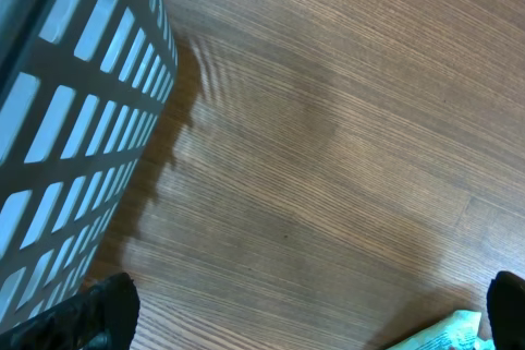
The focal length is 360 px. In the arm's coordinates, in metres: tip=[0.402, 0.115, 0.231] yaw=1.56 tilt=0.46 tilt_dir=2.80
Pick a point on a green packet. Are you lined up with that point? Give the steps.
Green packet: at (450, 335)
Going straight down, the gripper lands at: (272, 196)
Error right in the picture ≈ 0.183 m
Error up in the picture ≈ -0.143 m
Picture right, in the arm's axes = (cos(yaw), sin(yaw)) = (cos(1.56), sin(1.56)) = (0.011, 1.000)
Picture up, in the arm's axes = (-sin(yaw), cos(yaw)) = (-1.000, 0.011)
Move = error right × picture right + error up × picture up = 0.183 × (0.011, 1.000) + (-0.143) × (-1.000, 0.011) = (0.145, 0.181) m
Target = tip + move = (0.402, 0.115) + (0.145, 0.181) = (0.547, 0.296) m
Distance to move = √(0.145² + 0.181²) = 0.232 m
Lined up (within 0.02 m)? 0.232 ≥ 0.02, so no
